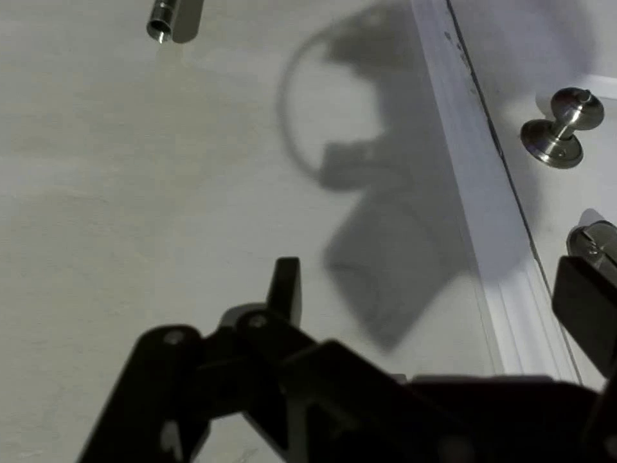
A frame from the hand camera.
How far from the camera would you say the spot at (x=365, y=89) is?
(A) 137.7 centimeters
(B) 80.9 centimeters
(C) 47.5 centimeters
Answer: C
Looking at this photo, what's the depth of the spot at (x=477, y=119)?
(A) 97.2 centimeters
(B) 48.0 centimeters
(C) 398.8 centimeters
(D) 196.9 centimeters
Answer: B
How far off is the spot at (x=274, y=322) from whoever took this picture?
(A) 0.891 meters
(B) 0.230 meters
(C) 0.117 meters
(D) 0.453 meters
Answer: C
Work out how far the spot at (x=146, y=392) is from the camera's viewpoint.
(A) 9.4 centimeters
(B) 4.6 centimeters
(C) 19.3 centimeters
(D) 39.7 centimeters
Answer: A
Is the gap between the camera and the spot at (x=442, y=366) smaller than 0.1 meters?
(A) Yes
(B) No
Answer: B
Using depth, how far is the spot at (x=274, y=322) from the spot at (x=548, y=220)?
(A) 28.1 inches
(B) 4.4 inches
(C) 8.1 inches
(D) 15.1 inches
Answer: D
